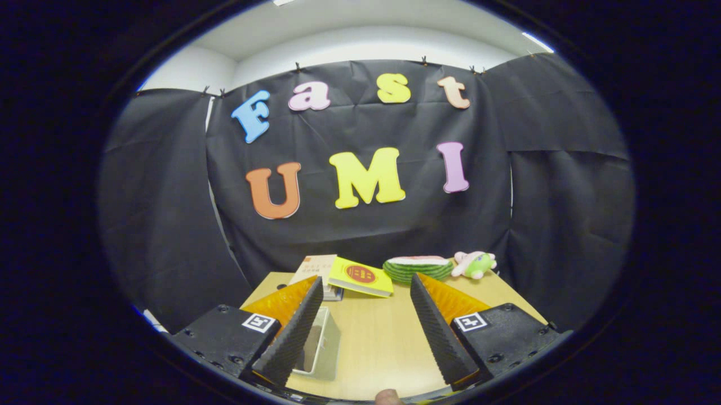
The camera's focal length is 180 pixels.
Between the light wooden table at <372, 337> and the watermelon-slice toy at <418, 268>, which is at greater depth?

The more distant is the watermelon-slice toy.

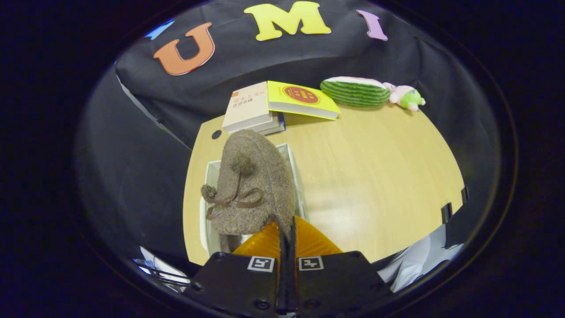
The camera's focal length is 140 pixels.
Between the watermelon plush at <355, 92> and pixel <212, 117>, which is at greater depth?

The more distant is pixel <212, 117>.

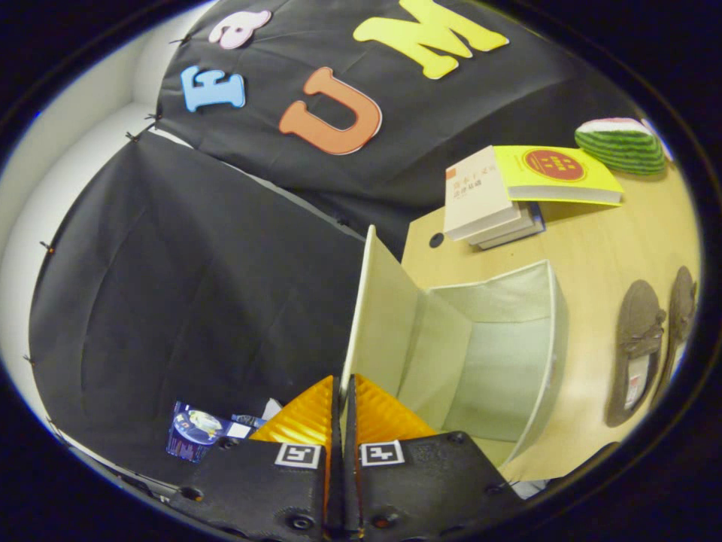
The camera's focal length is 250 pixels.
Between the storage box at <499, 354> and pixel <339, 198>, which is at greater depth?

The more distant is pixel <339, 198>.

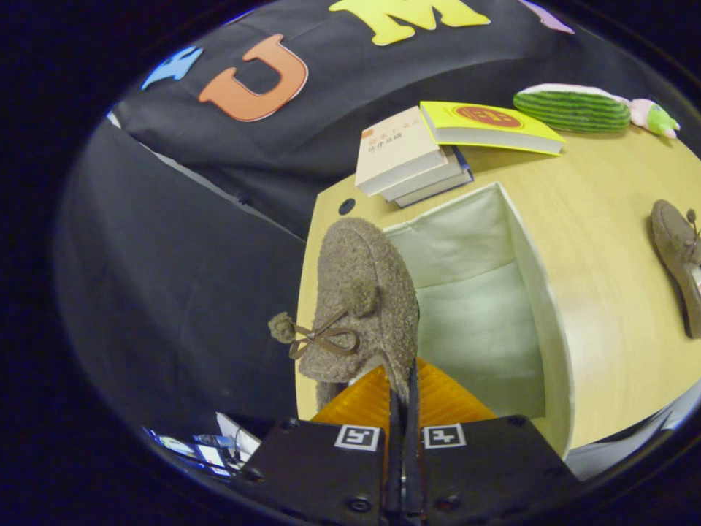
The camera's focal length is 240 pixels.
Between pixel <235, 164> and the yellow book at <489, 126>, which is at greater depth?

The more distant is pixel <235, 164>.

